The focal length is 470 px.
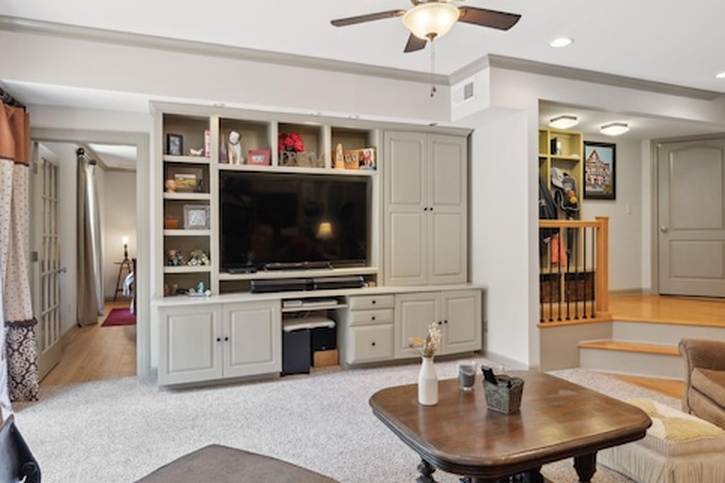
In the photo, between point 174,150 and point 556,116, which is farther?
point 556,116

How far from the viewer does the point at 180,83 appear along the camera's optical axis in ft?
11.9

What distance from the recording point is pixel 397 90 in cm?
435

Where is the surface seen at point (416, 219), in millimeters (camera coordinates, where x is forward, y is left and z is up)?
(4693, -539, 219)

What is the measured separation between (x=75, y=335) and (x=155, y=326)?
265 centimetres

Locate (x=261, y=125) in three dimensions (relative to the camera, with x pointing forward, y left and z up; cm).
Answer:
(441, 96, 110)

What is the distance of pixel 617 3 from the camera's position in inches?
118

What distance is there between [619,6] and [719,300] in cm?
421

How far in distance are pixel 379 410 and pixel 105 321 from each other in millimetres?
5844

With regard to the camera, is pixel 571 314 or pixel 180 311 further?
pixel 571 314

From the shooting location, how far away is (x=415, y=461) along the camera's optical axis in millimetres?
2578

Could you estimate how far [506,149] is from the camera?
437cm

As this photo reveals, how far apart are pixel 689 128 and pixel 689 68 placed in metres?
1.57

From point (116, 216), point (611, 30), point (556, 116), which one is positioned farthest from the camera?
point (116, 216)

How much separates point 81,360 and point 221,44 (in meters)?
3.37

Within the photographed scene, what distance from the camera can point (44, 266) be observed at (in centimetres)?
428

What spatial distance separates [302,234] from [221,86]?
1.46m

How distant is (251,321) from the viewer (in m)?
3.93

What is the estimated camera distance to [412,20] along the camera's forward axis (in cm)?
249

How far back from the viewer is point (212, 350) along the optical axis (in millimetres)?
3783

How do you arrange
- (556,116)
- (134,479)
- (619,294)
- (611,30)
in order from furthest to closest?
(619,294) > (556,116) > (611,30) > (134,479)

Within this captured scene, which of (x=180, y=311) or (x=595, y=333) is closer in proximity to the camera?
(x=180, y=311)

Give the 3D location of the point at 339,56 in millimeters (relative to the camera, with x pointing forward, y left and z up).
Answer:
(3904, 191, 1556)
